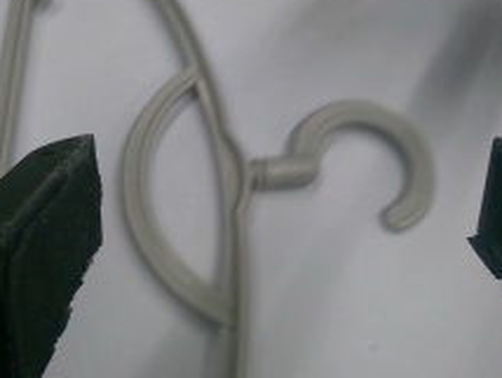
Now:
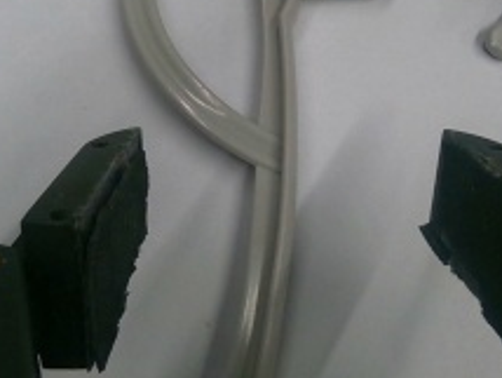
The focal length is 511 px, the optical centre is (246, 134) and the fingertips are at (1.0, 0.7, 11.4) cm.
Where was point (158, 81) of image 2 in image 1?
[145, 255]
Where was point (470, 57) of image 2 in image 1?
[374, 231]
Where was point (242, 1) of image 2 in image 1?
[209, 198]
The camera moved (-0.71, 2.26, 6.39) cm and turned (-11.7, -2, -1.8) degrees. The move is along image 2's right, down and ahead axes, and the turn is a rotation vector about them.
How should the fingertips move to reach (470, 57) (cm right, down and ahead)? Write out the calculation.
Match in image 1: (374, 231)
Lens distortion: small
Without the rotation = (374, 231) rotated by (11.7, 2, 1.8) degrees = (389, 130)
Shift in x = 389 - 470 = -81 px
Pixels from centre = 389 - 246 = 143 px
Depth = (focal length · move right - pixels from centre · move ahead) / shift = (511 · (-0.71) - 143 · 6.39) / (-81) = (-362.81 - 913.77) / (-81) = -1276.58 / (-81) = 15.8 cm
Right of the camera = (x - centre x) · depth / focal length = (470 - 246) · 15.8 / 511 = 6.9 cm
Down from the camera = (y - centre y) · depth / focal length = (57 - 134) · 15.8 / 511 = -2.4 cm
From the fingertips = (right, down, depth) - fingertips = (6.9, -2.4, 15.8) - (1.0, 0.7, 11.4) = (5.9, -3.1, 4.4) cm
Would the fingertips close on that exact spot? no
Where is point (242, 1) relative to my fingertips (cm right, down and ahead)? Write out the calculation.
Match in image 1: (209, 198)
Lens distortion: small
Without the rotation = (209, 198) rotated by (11.7, 2, 1.8) degrees = (227, 92)
Shift in y = 92 - 1 = 91 px
Pixels from centre = 92 - 134 = -42 px
Depth = (focal length · move down - pixels from centre · move ahead) / shift = (511 · 2.26 - (-42) · 6.39) / 91 = (1154.86 - (-268.38)) / 91 = 1423.24 / 91 = 15.6 cm
Right of the camera = (x - centre x) · depth / focal length = (242 - 246) · 15.6 / 511 = -0.1 cm
Down from the camera = (y - centre y) · depth / focal length = (1 - 134) · 15.6 / 511 = -4.1 cm
From the fingertips = (right, down, depth) - fingertips = (-0.1, -4.1, 15.6) - (1.0, 0.7, 11.4) = (-1.1, -4.8, 4.2) cm
Would the fingertips close on that exact spot? no
